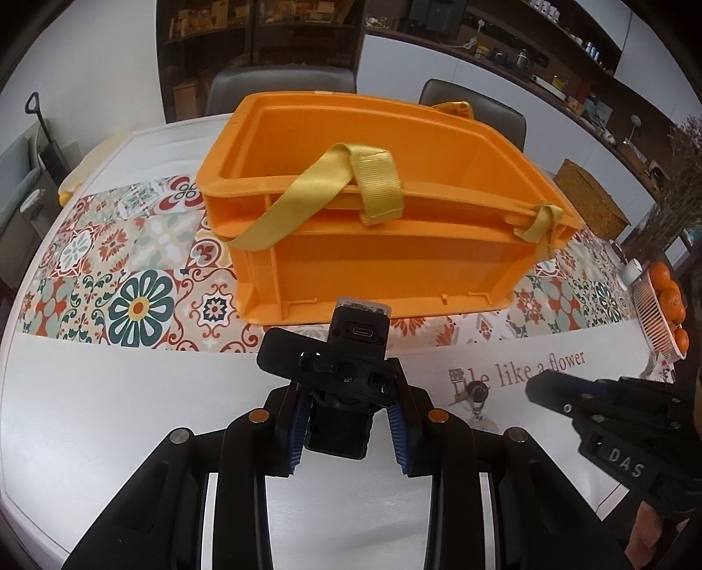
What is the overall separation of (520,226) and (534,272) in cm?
23.8

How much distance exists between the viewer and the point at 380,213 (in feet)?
0.419

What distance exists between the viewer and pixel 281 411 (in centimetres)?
8.2

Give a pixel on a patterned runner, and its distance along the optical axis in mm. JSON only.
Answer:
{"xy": [132, 281], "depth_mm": 233}

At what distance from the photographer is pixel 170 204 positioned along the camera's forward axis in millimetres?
304

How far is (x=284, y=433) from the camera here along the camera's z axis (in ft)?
0.240

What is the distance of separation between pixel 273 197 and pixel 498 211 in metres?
0.133

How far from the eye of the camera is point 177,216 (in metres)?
0.293

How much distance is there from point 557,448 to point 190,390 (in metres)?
0.375

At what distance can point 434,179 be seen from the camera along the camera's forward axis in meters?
0.317

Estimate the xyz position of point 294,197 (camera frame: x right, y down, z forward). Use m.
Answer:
(-0.024, -0.046, 0.116)

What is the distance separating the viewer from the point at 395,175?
0.389 ft

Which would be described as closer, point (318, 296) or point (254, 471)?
point (254, 471)

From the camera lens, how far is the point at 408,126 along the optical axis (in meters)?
0.250

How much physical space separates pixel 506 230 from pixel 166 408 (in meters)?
0.303

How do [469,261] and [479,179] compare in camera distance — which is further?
[479,179]

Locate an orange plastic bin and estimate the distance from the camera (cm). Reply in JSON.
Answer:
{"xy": [388, 267], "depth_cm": 20.4}

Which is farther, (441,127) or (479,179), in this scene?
(479,179)

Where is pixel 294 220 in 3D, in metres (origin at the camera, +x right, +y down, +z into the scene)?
(-0.026, -0.038, 0.127)
